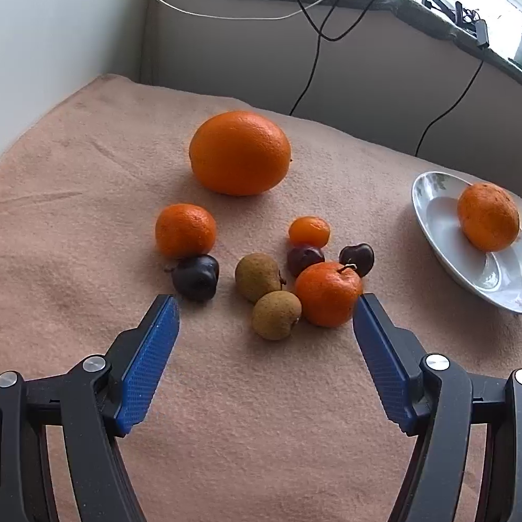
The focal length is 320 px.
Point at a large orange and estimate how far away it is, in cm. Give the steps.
Location: (240, 153)
Endpoints: (189, 153), (290, 153)
Size in pixels = 290 - 189 = 101 px
Actual size ≈ 7.5 cm
Depth = focal length × actual size / size in pixels = 320 × 7.5 / 101 = 23.8 cm
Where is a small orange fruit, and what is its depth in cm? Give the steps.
Location: (184, 229)
Endpoints: (155, 231), (216, 231)
Size in pixels = 216 - 155 = 61 px
Actual size ≈ 3.6 cm
Depth = focal length × actual size / size in pixels = 320 × 3.6 / 61 = 18.9 cm
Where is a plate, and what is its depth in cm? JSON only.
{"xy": [508, 279], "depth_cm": 25.3}
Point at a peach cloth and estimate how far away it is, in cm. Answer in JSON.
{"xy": [261, 443], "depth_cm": 12.6}
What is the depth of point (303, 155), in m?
0.314
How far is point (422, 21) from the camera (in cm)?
39.4
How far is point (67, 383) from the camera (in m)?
0.062
